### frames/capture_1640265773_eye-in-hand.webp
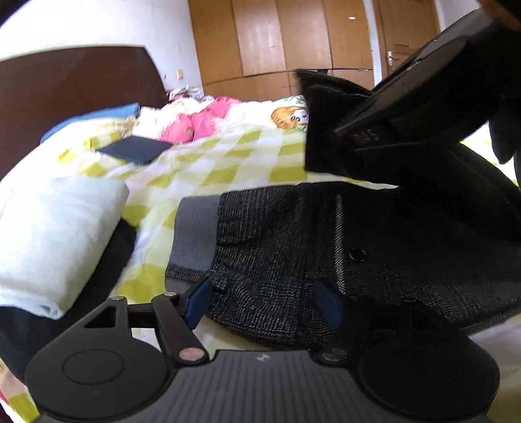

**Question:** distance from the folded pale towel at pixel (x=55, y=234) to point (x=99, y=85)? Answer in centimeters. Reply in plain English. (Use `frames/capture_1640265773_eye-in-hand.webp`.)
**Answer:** It's about 96.7 cm.

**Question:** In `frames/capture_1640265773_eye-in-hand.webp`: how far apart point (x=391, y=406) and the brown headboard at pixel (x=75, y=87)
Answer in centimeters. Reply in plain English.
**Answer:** It's about 112.5 cm.

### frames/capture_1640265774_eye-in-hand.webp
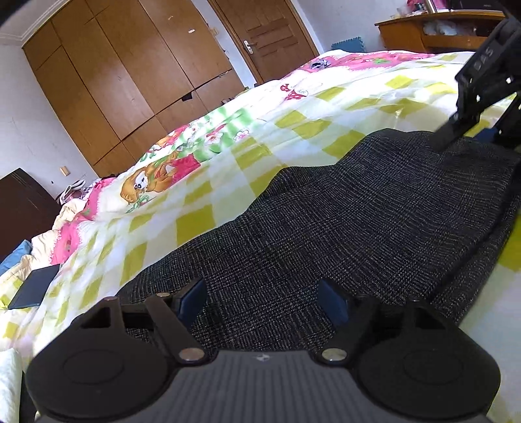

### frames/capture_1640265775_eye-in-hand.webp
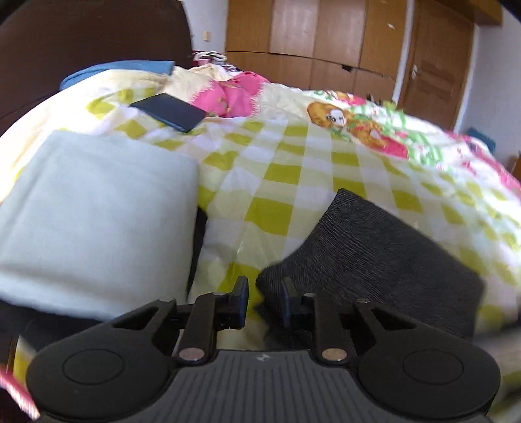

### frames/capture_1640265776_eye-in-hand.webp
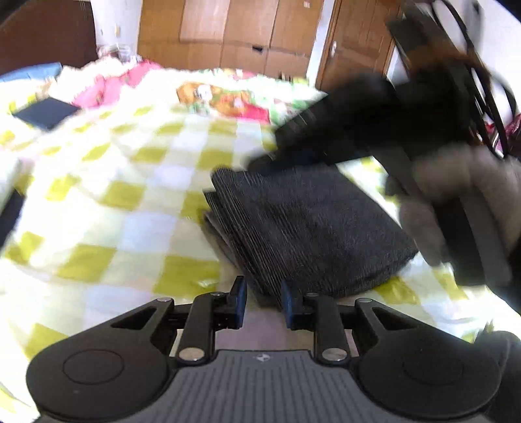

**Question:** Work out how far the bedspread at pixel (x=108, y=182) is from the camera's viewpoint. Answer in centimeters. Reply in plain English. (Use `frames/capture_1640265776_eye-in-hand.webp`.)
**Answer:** It's 29.3 cm away.

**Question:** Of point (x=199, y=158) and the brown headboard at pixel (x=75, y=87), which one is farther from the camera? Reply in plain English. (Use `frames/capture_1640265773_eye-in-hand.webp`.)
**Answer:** It would be the brown headboard at pixel (x=75, y=87).

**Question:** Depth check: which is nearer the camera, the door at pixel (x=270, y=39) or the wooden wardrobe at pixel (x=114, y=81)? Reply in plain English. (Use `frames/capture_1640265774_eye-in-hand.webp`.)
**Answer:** The closer one is the wooden wardrobe.

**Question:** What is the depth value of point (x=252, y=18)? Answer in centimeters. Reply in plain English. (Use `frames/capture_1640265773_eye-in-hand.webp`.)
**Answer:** About 161.5 cm.

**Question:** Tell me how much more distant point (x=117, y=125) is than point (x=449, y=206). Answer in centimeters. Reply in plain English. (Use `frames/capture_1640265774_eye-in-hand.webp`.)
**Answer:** Estimated 167.9 cm.

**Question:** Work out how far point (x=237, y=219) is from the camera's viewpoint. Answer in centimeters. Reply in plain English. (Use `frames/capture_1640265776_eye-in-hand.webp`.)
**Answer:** I'd say 21.9 cm.

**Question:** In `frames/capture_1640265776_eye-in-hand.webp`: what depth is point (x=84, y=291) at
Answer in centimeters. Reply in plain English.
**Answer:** Roughly 17.0 cm.

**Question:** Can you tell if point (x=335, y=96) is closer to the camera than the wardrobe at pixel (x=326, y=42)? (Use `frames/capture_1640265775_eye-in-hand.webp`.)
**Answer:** yes

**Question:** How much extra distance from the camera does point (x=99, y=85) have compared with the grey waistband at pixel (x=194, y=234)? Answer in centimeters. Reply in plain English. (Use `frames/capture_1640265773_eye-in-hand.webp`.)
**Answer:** Roughly 55.4 cm.

